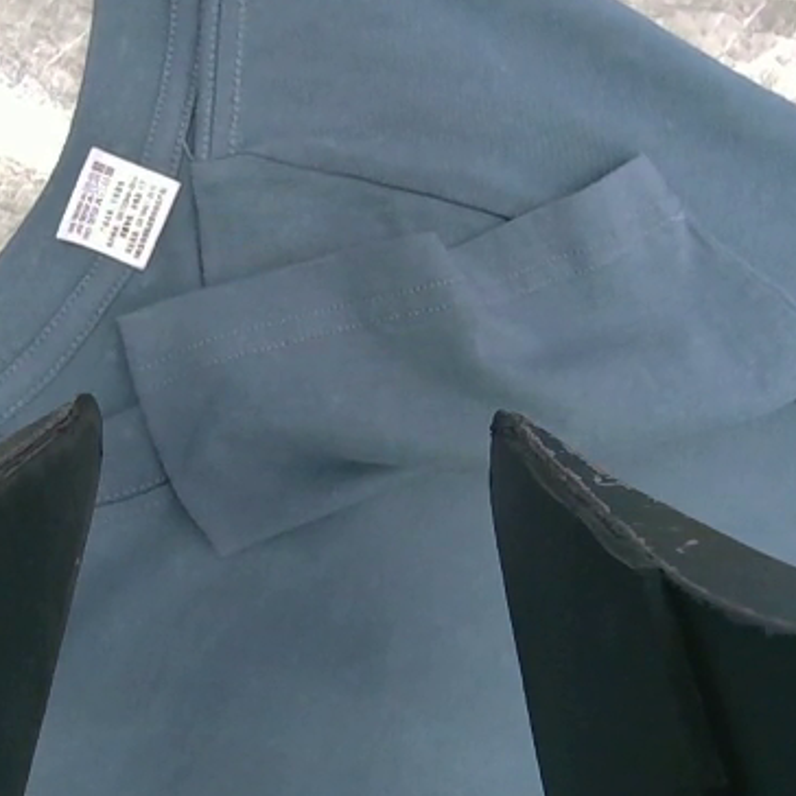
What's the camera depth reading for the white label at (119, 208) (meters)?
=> It's 0.239 metres away.
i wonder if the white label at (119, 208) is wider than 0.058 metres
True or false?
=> false
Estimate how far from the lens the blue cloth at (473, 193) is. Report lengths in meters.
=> About 0.268 metres.
